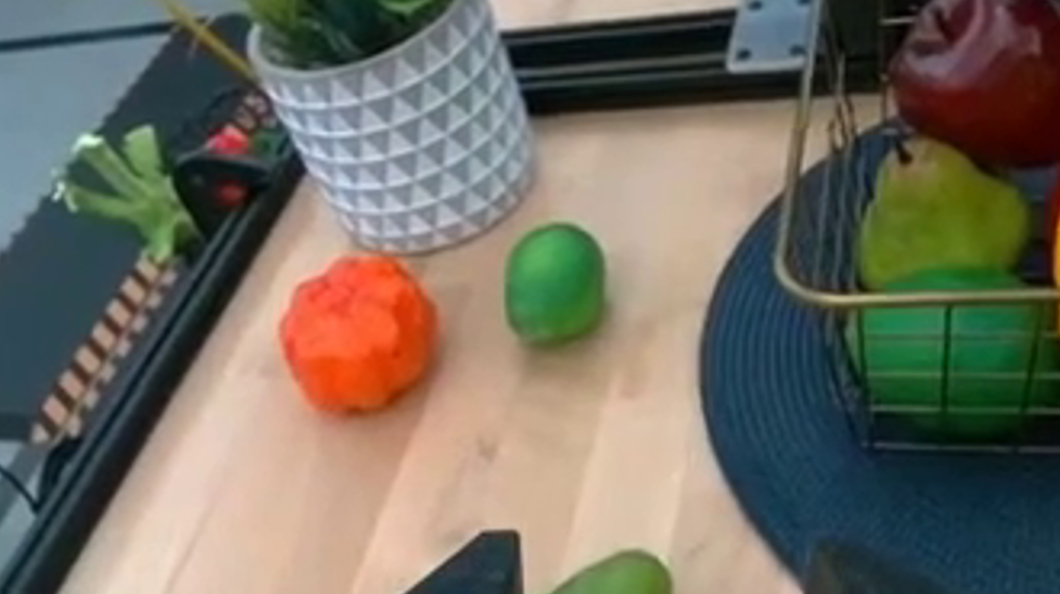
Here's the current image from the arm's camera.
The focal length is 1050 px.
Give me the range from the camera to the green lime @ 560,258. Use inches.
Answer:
19.8
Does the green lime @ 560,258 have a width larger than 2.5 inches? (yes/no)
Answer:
No.
